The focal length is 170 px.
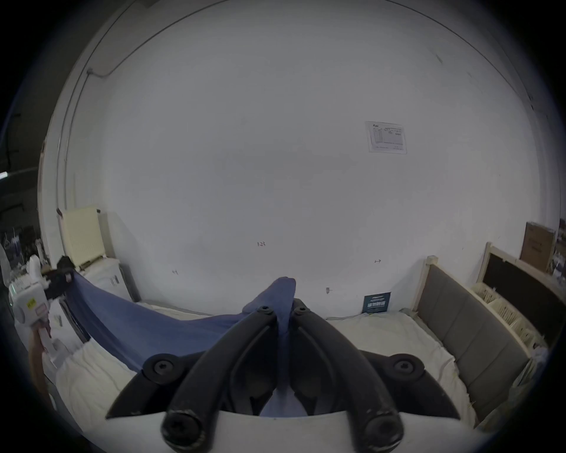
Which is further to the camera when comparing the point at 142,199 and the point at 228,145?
the point at 142,199

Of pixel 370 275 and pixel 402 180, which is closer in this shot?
pixel 402 180

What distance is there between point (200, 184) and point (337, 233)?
753 millimetres

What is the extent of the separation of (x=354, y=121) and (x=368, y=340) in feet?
3.48

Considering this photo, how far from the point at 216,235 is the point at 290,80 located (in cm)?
92.0

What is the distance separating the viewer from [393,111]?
60.9 cm

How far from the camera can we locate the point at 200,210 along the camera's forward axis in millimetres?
846

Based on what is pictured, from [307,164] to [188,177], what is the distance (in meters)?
0.65

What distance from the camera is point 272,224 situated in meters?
0.81

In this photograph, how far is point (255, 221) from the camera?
819 millimetres

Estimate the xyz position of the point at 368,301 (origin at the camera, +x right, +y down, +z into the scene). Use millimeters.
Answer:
(501, 438, 841)

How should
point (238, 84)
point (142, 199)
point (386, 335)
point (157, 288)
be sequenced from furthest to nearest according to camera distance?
point (157, 288) → point (142, 199) → point (238, 84) → point (386, 335)

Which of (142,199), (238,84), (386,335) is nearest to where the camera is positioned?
(386,335)

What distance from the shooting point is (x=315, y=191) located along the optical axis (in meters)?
0.76

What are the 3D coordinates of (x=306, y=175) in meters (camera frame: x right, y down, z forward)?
(0.109, -0.238, 0.744)

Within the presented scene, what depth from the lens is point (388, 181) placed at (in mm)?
699

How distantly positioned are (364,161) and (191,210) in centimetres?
94.0

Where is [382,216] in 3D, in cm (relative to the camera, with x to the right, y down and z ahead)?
(49.2, -5.3, 73.8)

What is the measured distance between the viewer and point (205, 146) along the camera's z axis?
2.522ft

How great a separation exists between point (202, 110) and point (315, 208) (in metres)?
0.83

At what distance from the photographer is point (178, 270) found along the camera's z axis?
0.96 meters

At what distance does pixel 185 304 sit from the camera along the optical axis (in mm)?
1014

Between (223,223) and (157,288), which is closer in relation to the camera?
(223,223)
